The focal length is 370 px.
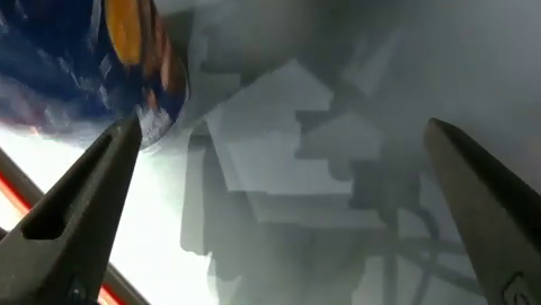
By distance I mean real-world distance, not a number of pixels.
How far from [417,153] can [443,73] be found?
49mm

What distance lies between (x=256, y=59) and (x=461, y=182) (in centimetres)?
12.9

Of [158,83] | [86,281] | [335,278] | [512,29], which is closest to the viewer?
[86,281]

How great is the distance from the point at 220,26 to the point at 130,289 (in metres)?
0.14

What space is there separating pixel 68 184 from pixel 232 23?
143 millimetres

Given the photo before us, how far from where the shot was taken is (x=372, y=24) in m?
0.21

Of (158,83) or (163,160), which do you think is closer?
(158,83)

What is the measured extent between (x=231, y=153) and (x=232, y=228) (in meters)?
0.04

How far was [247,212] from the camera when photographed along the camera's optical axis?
0.18 meters

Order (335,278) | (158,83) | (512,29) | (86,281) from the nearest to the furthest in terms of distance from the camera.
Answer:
(86,281)
(158,83)
(335,278)
(512,29)

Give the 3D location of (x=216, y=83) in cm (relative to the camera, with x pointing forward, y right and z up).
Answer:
(19.4, -2.9, 3.7)

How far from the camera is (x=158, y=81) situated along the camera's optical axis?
0.15m

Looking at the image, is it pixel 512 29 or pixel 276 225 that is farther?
pixel 512 29

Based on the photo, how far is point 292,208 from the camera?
18.6cm

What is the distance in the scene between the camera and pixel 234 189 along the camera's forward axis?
185 mm

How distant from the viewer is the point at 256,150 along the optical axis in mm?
190

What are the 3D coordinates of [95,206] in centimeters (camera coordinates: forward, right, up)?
(8.7, -4.2, -1.3)

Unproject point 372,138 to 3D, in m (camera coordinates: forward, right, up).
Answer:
(0.196, 0.054, 0.008)

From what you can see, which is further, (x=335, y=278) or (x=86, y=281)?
(x=335, y=278)

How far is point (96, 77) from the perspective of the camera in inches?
3.98

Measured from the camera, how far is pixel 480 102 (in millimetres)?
206

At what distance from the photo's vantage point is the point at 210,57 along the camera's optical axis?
7.75 inches

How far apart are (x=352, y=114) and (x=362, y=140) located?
0.049 feet
